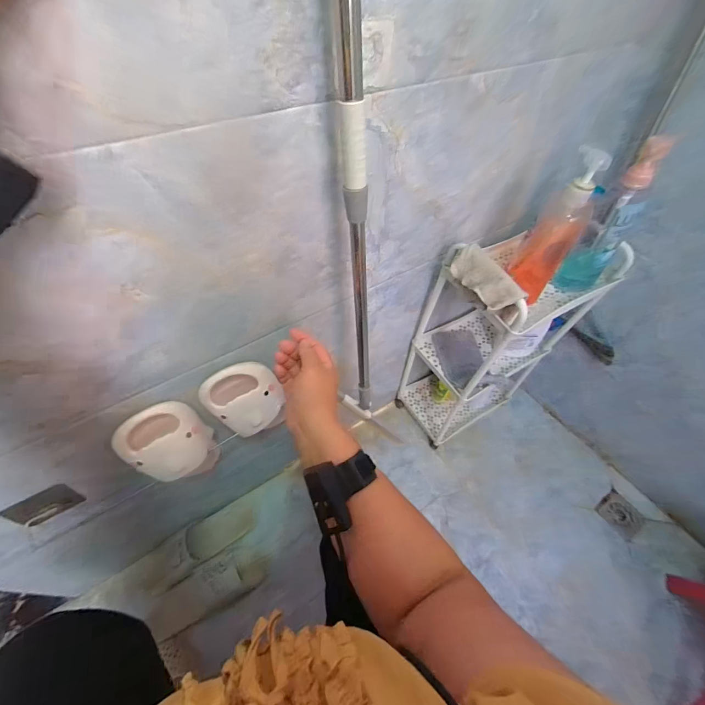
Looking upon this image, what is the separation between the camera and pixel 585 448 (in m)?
1.020

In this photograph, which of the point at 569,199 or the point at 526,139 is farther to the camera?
the point at 526,139

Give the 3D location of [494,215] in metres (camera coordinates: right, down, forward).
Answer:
(0.311, -0.299, 0.743)

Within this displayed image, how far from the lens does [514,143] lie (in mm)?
608

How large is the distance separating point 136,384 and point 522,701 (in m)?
0.501

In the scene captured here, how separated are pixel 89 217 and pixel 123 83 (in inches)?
4.52

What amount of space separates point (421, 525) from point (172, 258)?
40.6cm

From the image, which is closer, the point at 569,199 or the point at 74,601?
the point at 569,199

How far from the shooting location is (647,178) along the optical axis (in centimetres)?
53.5

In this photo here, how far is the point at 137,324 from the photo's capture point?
1.332 ft

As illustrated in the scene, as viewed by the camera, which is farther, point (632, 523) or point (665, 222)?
point (632, 523)

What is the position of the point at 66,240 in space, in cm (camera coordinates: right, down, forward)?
(-26.1, -10.2, 31.1)

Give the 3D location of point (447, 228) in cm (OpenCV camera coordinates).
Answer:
(18.4, -23.9, 65.7)

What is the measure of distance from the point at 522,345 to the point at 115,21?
0.892 meters

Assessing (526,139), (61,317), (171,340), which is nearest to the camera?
(61,317)

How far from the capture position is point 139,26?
0.251 m

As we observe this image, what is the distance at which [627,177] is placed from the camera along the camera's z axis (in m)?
0.563

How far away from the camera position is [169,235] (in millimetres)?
359

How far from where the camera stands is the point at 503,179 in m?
0.671

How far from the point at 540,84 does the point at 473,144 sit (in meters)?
0.144

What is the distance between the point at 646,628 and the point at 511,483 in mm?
389

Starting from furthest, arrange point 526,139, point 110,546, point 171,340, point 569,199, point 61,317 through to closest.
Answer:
1. point 110,546
2. point 526,139
3. point 569,199
4. point 171,340
5. point 61,317

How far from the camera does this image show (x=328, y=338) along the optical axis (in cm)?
66.1
